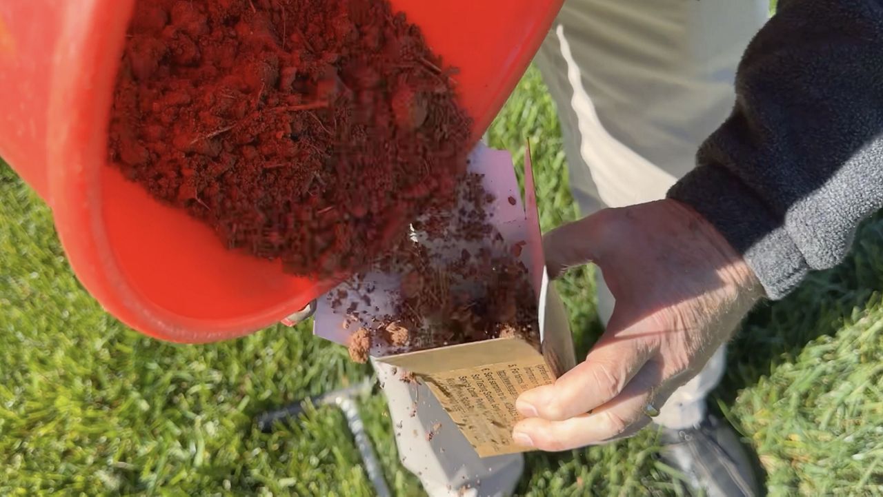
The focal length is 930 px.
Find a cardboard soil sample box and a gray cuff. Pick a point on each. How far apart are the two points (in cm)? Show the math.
Cardboard soil sample box: at (494, 359), depth: about 53.3 cm
Gray cuff: at (744, 226), depth: about 54.2 cm
Gap across the image: about 16.6 cm
Depth gap = 54.2 - 53.3 = 0.9 cm
Distance = sqrt(gap across the image^2 + depth gap^2) = sqrt(16.6^2 + 0.9^2) = 16.6 cm
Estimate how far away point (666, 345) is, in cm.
56.5
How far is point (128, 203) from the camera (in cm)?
45.6
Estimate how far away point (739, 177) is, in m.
0.539
